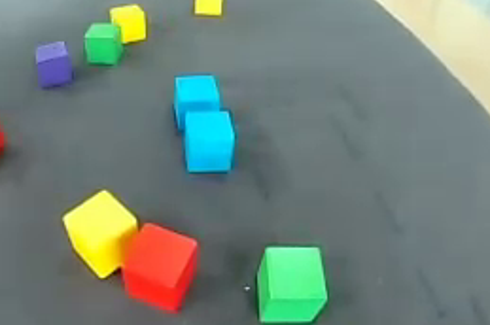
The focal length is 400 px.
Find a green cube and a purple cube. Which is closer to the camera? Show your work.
Green cube: at (292, 284), depth ≈ 19.0 cm
Purple cube: at (55, 72), depth ≈ 32.6 cm
Compare the depths: 19.0 < 32.6
Answer: green cube
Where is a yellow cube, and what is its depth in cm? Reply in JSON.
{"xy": [103, 227], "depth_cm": 20.4}
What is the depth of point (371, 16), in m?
0.485
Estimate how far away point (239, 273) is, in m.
0.227
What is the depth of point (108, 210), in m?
0.211
